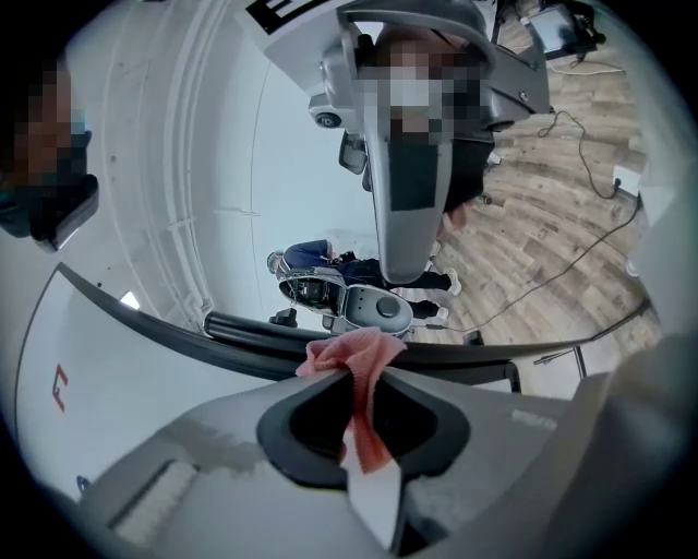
Guess how far the spot at <405, 272> is from the lens. I need it in m. 0.1m
Let me know the depth of the spot at <240, 168>. I need it in m. 1.4m
Compared with the spot at <232, 245>, is the spot at <479, 218> farther from the camera? No
